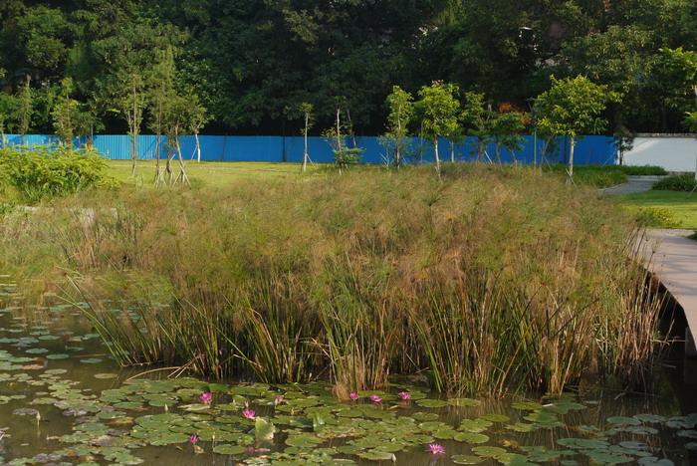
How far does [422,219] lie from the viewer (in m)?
6.01

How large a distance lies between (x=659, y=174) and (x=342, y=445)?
23243mm

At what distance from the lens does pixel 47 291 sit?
8000 mm

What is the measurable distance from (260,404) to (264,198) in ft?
9.17

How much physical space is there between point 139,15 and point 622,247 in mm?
39286

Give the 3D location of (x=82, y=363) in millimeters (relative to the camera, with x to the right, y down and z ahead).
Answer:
(-1898, 933, 5852)

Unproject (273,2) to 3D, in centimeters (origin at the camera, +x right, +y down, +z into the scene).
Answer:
(-338, -1035, 3688)

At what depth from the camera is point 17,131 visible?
1636 inches

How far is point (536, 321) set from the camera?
524 centimetres

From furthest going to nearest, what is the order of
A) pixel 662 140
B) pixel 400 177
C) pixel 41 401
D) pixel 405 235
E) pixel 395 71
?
pixel 395 71 → pixel 662 140 → pixel 400 177 → pixel 405 235 → pixel 41 401

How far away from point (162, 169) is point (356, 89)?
1333cm

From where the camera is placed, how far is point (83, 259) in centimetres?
851

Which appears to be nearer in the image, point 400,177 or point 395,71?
point 400,177

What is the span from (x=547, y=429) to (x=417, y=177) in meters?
5.49

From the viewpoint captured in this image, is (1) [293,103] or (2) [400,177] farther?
(1) [293,103]

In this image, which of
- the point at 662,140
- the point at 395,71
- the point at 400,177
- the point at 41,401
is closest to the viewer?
the point at 41,401

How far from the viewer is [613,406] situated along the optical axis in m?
5.15

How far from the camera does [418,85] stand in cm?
3688

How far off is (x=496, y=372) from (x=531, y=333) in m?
0.36

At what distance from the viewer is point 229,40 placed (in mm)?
40906

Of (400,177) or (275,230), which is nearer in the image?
(275,230)

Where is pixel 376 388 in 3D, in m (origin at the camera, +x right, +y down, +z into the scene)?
(0.18, 1.00, 5.27)

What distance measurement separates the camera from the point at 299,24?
119 feet
